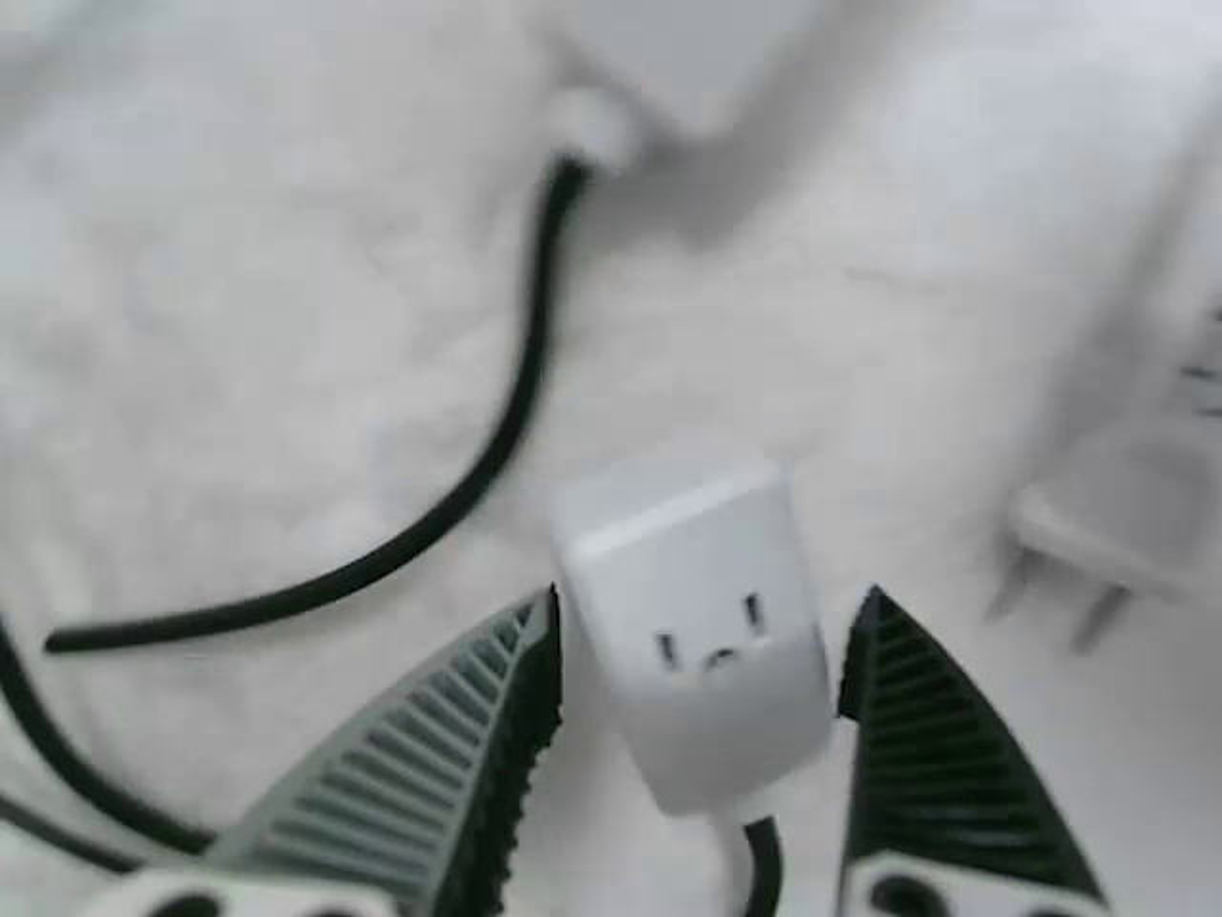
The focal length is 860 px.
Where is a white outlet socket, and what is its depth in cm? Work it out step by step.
Pixel: (697, 640)
Opposite edges: (595, 650), (814, 605)
Span in pixels = sqrt((814 - 595)**2 + (650 - 605)**2) = 224 px
Real span ~ 2.8 cm
Distance from the camera = focal length * real span / span in pixels = 860 * 2.8 / 224 = 10.8 cm
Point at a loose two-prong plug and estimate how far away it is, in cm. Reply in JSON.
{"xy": [1127, 537], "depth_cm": 11.2}
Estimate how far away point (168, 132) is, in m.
0.12
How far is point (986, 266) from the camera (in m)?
0.12
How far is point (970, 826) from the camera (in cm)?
8.2
